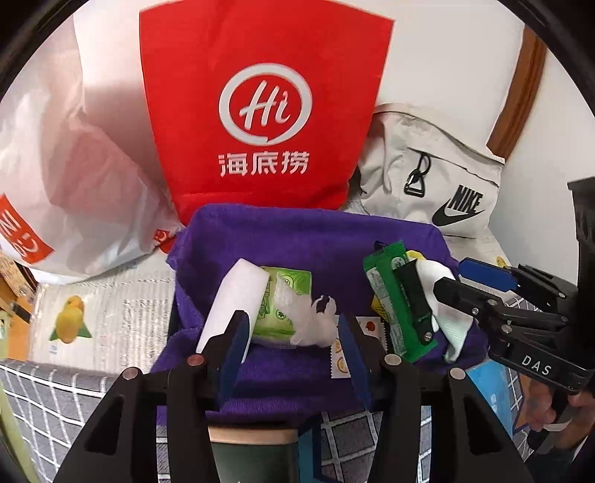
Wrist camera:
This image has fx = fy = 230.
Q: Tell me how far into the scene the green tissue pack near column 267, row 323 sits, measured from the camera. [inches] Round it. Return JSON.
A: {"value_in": 7}
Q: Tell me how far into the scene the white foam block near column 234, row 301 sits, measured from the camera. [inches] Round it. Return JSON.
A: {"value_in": 6}
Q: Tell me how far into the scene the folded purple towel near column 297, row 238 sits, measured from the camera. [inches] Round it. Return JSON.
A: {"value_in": 11}
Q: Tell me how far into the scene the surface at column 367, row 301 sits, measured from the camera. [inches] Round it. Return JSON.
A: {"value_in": 10}
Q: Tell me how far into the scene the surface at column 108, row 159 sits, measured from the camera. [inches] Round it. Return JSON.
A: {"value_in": 6}
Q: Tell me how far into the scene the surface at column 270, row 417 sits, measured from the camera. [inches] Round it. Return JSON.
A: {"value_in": 5}
